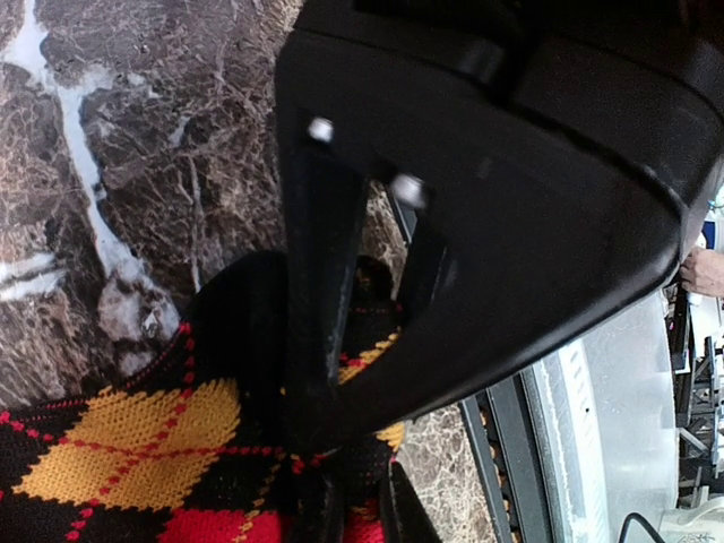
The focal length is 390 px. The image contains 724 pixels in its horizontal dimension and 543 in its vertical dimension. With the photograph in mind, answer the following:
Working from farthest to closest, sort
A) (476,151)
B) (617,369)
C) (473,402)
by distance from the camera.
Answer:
(617,369), (473,402), (476,151)

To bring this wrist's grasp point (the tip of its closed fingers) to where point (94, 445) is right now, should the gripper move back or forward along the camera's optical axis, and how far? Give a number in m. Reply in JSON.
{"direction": "back", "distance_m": 0.025}

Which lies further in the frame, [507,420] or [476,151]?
[507,420]

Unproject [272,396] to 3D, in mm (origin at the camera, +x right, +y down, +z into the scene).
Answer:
(-21, 33, 99)

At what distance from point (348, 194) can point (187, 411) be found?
6.3 centimetres

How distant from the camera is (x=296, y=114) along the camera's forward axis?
57mm

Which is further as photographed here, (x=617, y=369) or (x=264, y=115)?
(x=617, y=369)

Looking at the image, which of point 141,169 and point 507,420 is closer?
point 141,169

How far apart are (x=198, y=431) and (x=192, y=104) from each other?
9.0cm

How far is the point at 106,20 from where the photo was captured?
0.086 meters

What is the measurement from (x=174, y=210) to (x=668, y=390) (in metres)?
0.634

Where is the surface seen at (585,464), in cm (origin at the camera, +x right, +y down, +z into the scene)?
(15.0, 12.3, 19.8)

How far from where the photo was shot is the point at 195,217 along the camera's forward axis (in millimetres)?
96

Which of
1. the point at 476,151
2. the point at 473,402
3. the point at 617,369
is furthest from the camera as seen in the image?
the point at 617,369

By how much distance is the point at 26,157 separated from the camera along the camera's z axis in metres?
0.070

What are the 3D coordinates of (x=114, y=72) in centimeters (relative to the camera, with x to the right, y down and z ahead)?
(-6.8, -5.7, 8.7)

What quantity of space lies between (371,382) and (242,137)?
83 mm

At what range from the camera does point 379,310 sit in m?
0.091

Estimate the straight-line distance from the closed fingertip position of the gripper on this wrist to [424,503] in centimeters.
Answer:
4.7

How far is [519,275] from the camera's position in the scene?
0.036 m

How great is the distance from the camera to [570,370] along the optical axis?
0.199 meters

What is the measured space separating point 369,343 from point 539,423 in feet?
0.458

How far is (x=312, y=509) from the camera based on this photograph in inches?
2.68

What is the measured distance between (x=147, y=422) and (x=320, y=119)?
0.075 m

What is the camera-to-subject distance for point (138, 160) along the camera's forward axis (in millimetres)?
89

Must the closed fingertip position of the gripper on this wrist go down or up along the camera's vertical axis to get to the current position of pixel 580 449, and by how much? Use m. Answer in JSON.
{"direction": "down", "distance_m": 0.056}

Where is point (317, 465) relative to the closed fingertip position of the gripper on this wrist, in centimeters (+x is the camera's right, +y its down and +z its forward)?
(-1.1, -0.7, -0.5)
